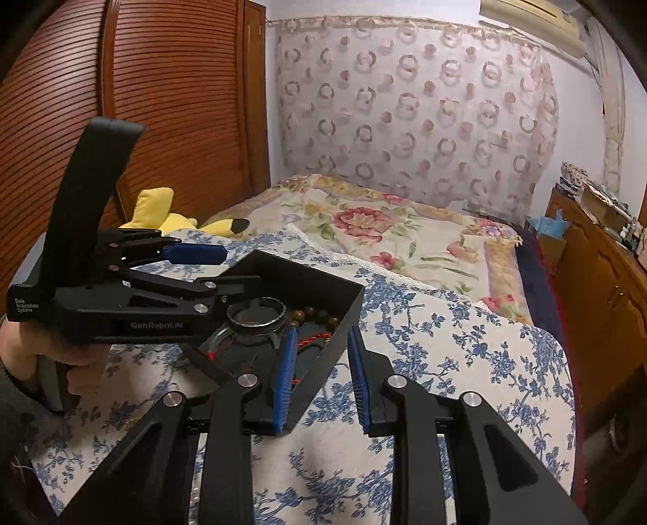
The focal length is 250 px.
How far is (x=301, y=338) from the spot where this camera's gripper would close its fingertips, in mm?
113

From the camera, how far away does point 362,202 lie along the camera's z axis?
121.9 centimetres

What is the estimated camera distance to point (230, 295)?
150mm

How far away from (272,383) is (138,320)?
0.069 meters

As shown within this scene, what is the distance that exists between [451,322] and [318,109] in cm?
206.2

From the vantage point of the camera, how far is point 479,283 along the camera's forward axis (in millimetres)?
726

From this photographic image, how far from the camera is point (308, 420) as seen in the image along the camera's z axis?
17.3 cm

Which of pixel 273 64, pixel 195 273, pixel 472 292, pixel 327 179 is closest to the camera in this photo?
pixel 195 273

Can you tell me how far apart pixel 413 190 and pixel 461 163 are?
18.38 inches

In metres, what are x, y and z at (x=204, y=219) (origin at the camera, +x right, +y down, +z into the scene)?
(-0.555, -0.248, 1.061)

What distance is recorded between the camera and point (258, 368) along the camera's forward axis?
88 mm

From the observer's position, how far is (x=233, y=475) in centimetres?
4.1

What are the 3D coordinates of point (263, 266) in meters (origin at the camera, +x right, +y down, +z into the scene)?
(-0.063, -0.006, 0.264)

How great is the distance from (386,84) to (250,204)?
1409 mm

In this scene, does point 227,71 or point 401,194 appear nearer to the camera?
point 227,71

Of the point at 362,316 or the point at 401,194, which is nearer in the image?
the point at 362,316

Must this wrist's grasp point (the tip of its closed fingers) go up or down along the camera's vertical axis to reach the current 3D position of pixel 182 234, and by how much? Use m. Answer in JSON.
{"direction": "up", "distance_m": 0.109}

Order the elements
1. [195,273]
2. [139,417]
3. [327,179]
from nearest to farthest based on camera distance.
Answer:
[139,417], [195,273], [327,179]

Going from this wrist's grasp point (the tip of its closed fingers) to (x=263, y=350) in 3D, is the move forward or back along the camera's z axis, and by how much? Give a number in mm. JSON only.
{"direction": "forward", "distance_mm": 97}

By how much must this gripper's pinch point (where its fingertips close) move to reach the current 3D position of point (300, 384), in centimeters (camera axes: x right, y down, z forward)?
(-1.5, 3.4, 1.6)

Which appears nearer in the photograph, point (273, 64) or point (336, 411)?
point (336, 411)

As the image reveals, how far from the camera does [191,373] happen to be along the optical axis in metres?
0.200

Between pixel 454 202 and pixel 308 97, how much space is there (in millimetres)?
1484

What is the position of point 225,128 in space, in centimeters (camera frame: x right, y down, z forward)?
(-46.1, -69.2, 98.4)

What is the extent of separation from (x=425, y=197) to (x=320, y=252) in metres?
1.448

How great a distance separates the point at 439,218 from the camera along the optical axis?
3.614 ft

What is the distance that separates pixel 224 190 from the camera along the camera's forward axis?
1.128m
